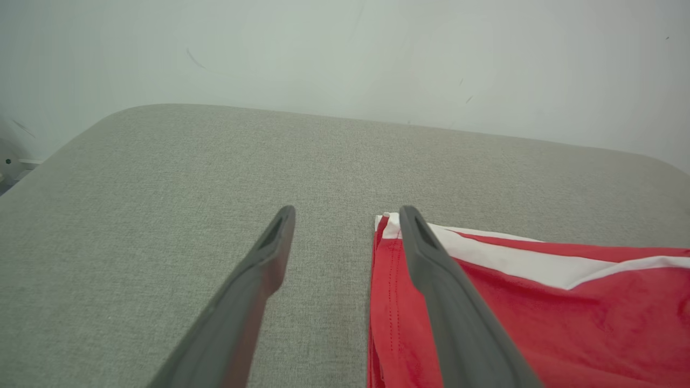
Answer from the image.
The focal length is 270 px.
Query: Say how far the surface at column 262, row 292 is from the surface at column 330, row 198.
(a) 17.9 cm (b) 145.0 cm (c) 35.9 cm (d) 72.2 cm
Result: (a) 17.9 cm
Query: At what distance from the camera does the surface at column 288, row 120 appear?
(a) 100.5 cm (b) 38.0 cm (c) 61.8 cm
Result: (b) 38.0 cm
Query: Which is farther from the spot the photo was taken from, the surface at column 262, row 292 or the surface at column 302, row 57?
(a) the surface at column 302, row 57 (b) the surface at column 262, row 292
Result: (a) the surface at column 302, row 57
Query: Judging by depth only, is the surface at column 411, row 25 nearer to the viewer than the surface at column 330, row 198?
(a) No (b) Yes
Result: (a) No
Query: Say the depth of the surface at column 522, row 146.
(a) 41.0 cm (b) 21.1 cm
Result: (a) 41.0 cm
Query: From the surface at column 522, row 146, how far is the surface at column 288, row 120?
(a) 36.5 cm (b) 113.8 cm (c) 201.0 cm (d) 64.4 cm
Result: (a) 36.5 cm
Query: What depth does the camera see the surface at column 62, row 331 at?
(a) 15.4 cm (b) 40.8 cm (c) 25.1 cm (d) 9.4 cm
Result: (a) 15.4 cm
